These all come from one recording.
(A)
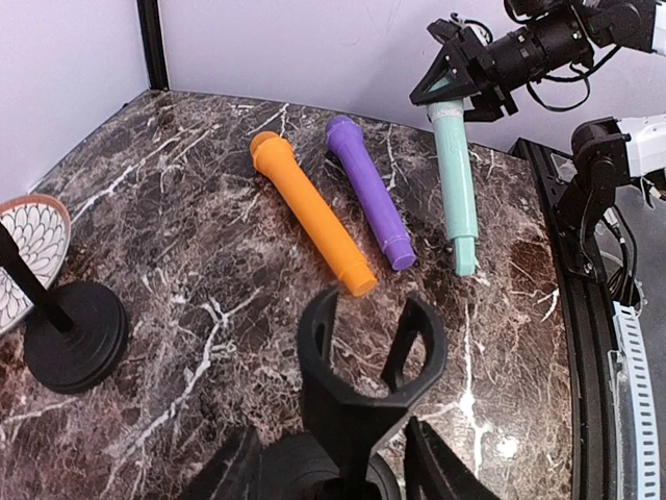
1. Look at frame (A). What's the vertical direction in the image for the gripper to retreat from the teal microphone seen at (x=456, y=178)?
Down.
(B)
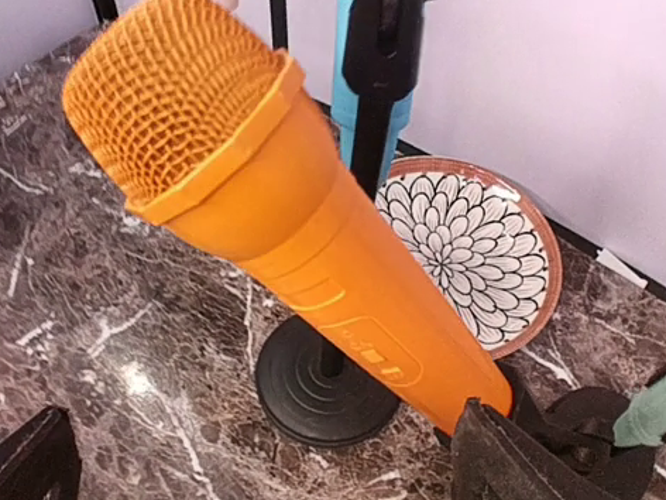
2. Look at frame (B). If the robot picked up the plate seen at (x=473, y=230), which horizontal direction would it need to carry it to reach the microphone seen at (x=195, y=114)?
Left.
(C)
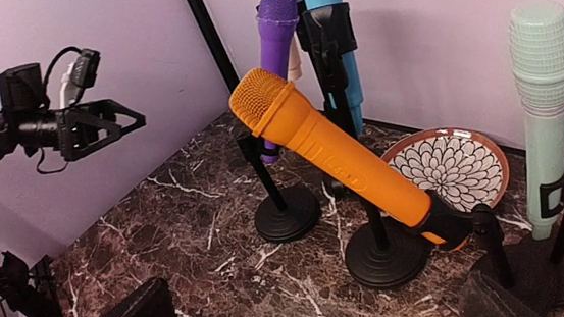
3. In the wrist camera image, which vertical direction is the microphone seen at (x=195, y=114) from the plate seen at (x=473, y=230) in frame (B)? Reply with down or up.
Up.
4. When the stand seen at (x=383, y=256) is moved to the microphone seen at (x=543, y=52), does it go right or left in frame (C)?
Right.
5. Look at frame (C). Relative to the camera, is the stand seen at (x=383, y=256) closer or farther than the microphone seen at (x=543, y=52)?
Farther.
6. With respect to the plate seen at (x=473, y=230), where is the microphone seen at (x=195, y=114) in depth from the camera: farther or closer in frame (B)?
Closer.
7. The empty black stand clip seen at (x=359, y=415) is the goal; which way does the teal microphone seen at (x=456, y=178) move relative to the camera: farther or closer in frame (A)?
Closer.
